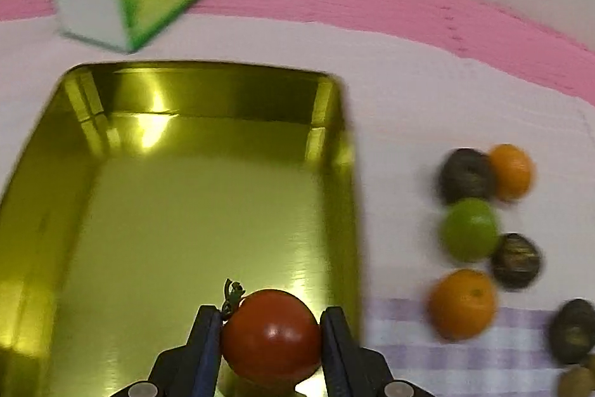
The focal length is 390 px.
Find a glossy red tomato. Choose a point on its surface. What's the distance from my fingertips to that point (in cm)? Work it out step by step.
Where the fingertips would meet: pixel (271, 319), depth ≈ 13.1 cm
Glossy red tomato: pixel (272, 335), depth ≈ 10.7 cm
Ahead = object depth − fingertip depth = 10.7 − 13.1 = -2.4 cm
Right of the fingertips ≈ 0.0 cm
Down from the fingertips ≈ -0.2 cm
Distance = √(ahead² + right² + down²) = √((-2.4)² + 0.0² + (-0.2)²) = 2.4 cm
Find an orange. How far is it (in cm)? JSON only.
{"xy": [462, 300], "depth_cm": 18.0}
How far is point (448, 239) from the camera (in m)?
0.214
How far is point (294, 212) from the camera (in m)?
0.226
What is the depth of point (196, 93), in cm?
23.8
